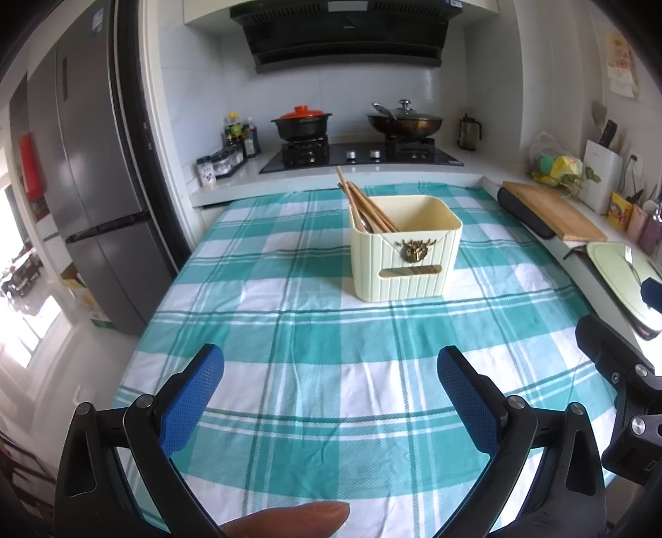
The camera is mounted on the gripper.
[request] Range to point (427, 431)?
[reply] Maybe 9.1 inches.
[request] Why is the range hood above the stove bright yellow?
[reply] The range hood above the stove is black, not bright yellow.
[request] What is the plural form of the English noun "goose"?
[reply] The plural form of "goose" is "geese".
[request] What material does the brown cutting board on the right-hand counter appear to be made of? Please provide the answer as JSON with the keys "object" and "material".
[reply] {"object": "cutting board", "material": "wood"}
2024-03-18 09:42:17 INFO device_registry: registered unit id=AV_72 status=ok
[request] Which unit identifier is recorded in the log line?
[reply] The recorded unit identifier is AV_72.
[request] In this picture, how far from the camera is the teal checked tablecloth near (315, 331)?
[reply] Around 14.3 inches.
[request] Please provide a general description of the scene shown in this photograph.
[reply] The photograph shows a domestic kitchen viewed from above a table covered with a checked cloth, with dark gripper jaws visible in the foreground. A container of utensils stands on the table, and cookware rests on a stove beneath a black range hood. A tall refrigerator is on the left, and assorted kitchen items line the counter on the right.
[request] What's the camera depth reading for the cream ribbed utensil box near (408, 265)?
[reply] Close to 13.9 inches.
